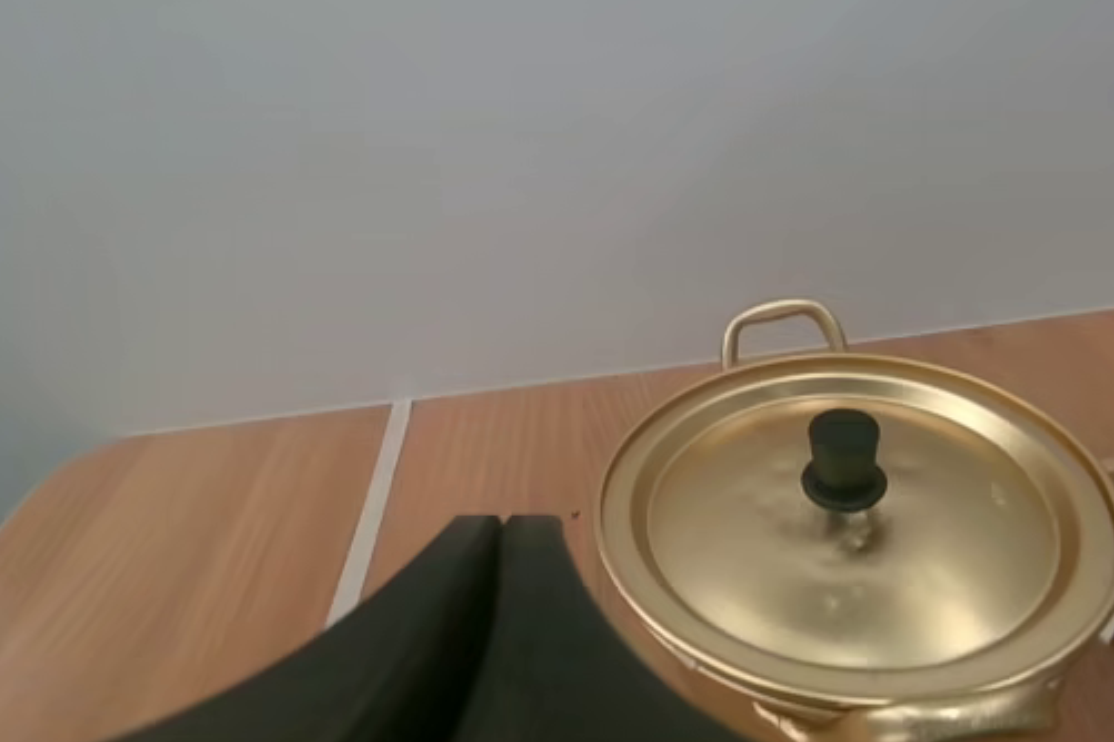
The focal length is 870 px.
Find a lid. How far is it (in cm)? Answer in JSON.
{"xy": [846, 527], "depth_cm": 27.9}
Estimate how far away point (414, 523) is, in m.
0.428
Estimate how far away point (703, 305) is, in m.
0.492
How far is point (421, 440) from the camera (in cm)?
48.5
